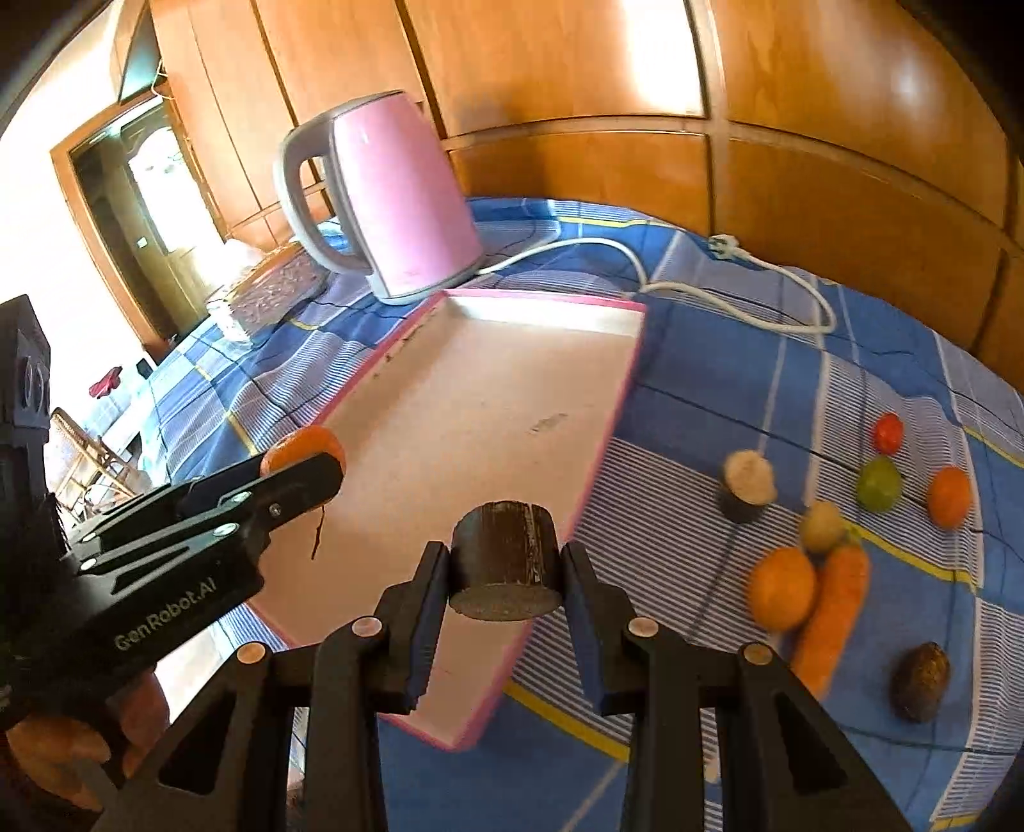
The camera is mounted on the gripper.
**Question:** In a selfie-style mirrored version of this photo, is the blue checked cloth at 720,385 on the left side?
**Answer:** Yes.

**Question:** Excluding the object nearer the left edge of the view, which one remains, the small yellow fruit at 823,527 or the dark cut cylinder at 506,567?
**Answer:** The small yellow fruit.

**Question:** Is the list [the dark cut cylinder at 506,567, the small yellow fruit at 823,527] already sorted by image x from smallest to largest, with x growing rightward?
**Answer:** Yes.

